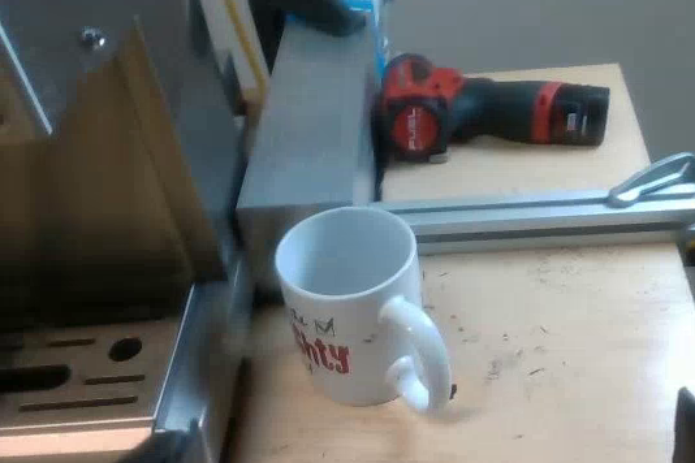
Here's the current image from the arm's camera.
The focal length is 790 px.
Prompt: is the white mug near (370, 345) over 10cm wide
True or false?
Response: false

